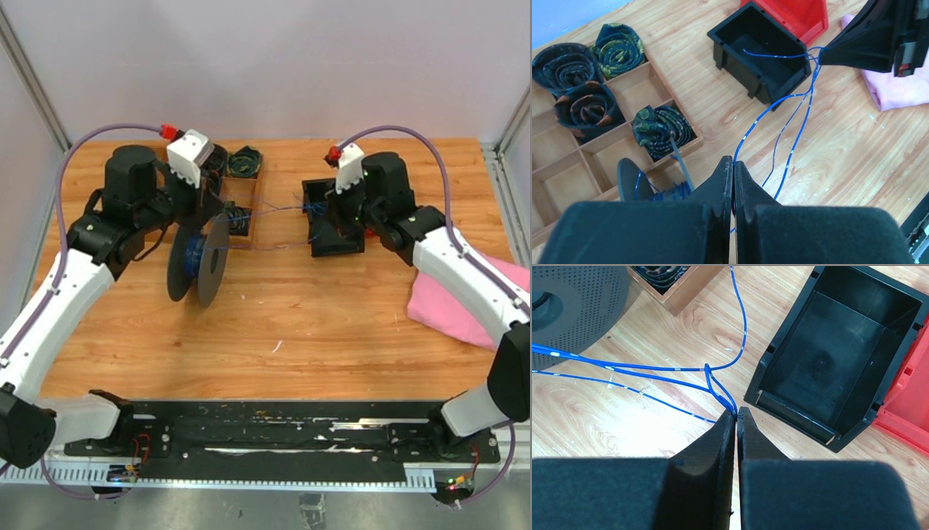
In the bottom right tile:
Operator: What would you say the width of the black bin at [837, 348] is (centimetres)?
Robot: The black bin at [837, 348]: about 11.5 centimetres.
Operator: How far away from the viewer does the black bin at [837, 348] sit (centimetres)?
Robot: Approximately 33.7 centimetres.
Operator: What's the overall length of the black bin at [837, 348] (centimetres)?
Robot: Maybe 18.2 centimetres.
